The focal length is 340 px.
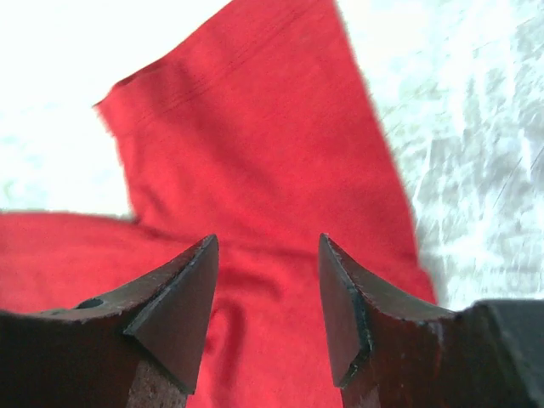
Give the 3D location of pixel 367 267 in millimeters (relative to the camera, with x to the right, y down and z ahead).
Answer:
(58, 42, 217)

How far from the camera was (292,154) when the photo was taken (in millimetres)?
211

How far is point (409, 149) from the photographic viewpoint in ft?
0.62

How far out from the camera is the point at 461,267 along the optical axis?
0.20 m

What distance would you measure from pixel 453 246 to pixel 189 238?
181mm

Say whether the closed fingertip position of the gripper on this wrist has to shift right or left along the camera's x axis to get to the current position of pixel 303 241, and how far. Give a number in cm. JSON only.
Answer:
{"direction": "right", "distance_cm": 2.2}

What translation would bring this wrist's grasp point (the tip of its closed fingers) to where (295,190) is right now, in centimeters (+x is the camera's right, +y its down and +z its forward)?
(1.6, -2.6, 6.8)

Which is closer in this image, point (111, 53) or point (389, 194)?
point (389, 194)

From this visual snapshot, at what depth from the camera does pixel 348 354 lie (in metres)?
0.08

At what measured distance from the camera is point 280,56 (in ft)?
0.64

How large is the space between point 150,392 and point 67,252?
0.28 m

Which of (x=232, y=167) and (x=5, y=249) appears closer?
(x=232, y=167)

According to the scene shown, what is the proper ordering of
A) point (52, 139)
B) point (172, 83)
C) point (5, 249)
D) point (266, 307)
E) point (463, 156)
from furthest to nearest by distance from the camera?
point (5, 249) > point (52, 139) > point (266, 307) > point (172, 83) > point (463, 156)

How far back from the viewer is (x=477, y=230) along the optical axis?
189 millimetres

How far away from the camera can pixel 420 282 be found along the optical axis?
208 mm

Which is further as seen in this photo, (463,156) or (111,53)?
(111,53)

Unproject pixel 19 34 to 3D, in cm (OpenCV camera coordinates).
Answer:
(-19.8, -12.8, 25.3)

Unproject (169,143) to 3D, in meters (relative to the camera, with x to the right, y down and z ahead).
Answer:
(-0.078, -0.042, 0.237)

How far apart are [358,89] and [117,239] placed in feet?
0.73

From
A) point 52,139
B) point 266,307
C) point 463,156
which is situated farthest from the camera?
point 52,139

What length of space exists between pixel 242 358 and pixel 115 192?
0.17m

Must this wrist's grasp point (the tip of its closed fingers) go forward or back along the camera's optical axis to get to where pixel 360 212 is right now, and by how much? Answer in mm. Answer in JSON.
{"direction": "forward", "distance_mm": 58}

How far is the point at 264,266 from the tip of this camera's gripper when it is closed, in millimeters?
96

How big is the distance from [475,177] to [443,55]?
0.07m

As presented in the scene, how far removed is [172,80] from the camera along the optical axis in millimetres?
223

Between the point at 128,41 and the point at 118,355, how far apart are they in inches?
8.92

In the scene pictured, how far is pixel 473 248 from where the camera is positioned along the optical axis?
19.3 cm
